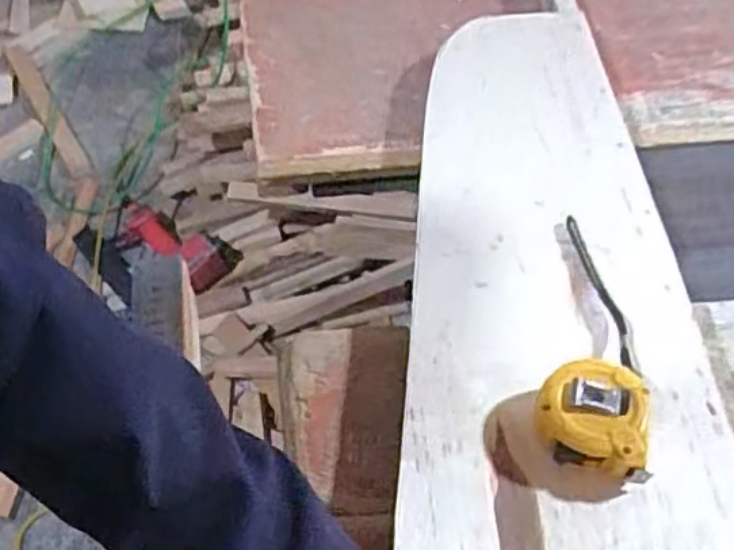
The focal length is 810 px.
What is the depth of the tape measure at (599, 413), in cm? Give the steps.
Edge pixels: (596, 358), (596, 472)
Real span ≈ 7.0 cm
Span in pixels = 472 - 358 = 114 px
Depth = focal length * real span / span in pixels = 810 * 7.0 / 114 = 49.7 cm
